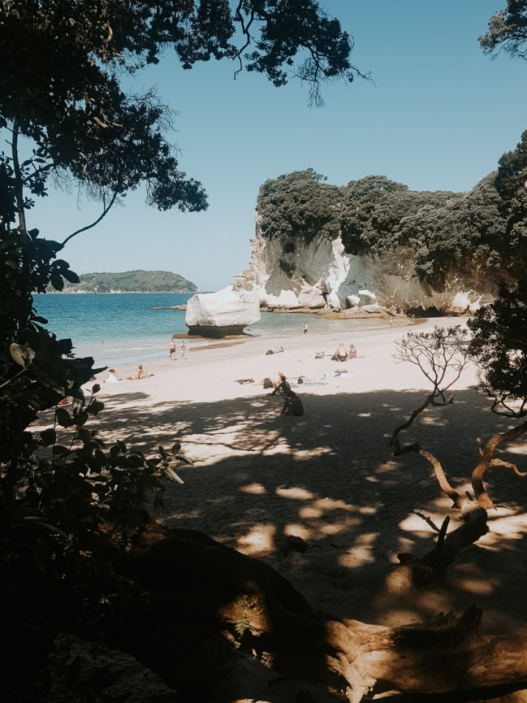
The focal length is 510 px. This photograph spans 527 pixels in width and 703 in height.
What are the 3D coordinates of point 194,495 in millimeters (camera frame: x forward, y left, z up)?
(8520, 1115, -2313)

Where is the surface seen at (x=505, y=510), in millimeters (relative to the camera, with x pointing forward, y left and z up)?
(7483, -3471, -2269)

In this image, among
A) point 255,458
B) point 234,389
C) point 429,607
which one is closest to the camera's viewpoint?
point 429,607

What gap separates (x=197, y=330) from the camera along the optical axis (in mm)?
46952

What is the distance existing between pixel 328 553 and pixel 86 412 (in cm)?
477

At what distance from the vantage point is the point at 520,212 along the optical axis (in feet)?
134

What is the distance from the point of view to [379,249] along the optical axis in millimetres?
54877

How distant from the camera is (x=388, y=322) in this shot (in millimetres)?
50673

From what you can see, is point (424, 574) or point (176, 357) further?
point (176, 357)

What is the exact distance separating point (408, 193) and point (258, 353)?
111 feet

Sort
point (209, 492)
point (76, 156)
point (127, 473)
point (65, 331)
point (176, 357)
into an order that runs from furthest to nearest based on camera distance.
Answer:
point (65, 331) > point (176, 357) > point (209, 492) > point (76, 156) > point (127, 473)

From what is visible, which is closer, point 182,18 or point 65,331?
point 182,18

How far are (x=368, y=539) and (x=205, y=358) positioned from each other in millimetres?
24052

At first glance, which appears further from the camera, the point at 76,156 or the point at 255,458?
the point at 255,458

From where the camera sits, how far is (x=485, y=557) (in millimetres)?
6078

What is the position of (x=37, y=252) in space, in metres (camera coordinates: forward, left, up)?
(2.59, 1.14, 0.50)

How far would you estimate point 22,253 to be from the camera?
2358 millimetres

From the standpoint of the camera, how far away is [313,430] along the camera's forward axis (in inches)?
491

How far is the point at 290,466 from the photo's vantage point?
9799mm

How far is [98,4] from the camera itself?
689 cm

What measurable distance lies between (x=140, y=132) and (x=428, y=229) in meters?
44.3

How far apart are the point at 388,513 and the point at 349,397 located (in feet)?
30.2

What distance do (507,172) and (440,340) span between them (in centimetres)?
4045
